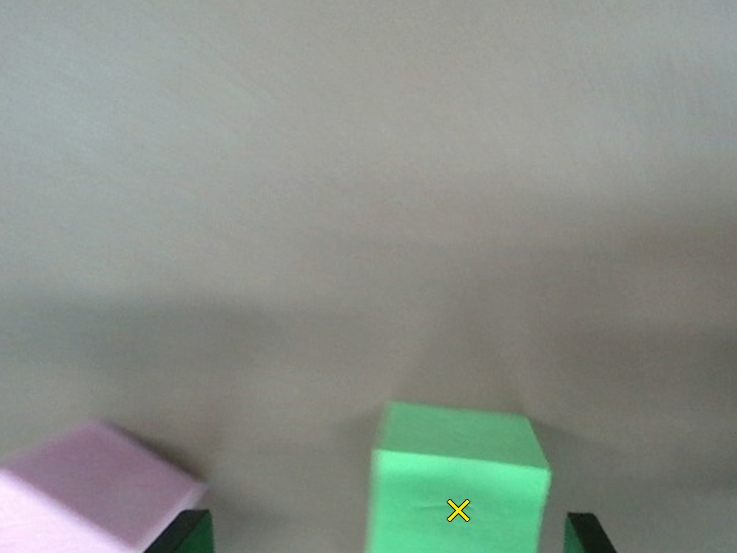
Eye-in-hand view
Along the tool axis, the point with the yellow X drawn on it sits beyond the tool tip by 2 inches.
